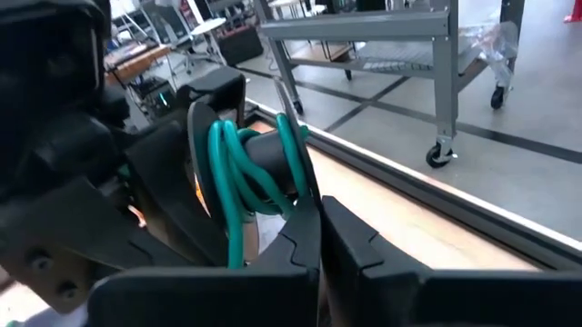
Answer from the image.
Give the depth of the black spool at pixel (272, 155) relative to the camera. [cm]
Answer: Its depth is about 11 centimeters.
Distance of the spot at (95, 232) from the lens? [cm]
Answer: Estimated at 11 centimeters.
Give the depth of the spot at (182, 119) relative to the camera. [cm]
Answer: 14 centimeters.
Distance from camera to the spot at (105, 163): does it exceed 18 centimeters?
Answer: No
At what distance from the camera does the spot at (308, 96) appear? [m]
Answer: Estimated at 2.68 meters.
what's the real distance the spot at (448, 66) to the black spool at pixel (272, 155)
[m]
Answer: My estimate is 1.28 meters.
